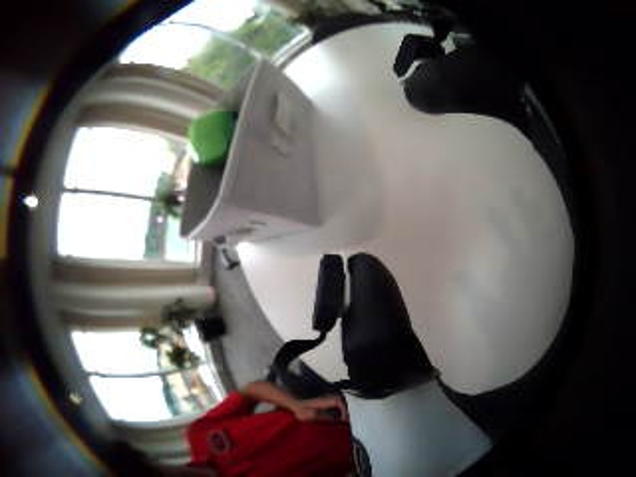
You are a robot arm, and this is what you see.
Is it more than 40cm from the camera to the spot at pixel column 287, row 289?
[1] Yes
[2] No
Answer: [2] No
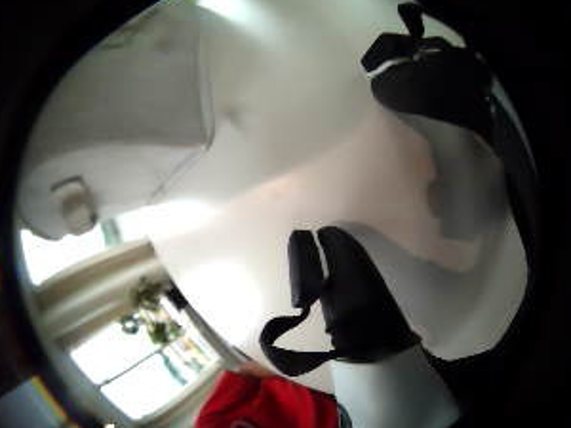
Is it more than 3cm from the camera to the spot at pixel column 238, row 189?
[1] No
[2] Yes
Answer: [2] Yes
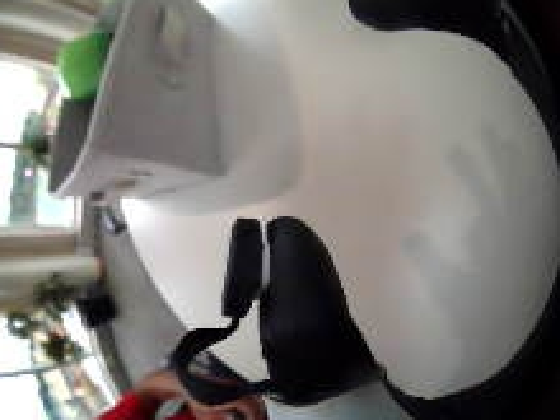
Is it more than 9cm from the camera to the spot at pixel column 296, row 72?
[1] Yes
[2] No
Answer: [1] Yes
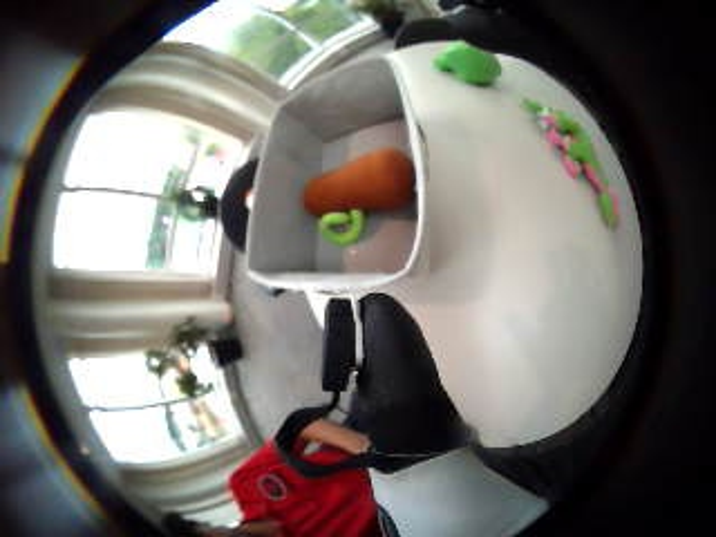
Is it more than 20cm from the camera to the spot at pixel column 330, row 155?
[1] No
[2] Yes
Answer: [2] Yes
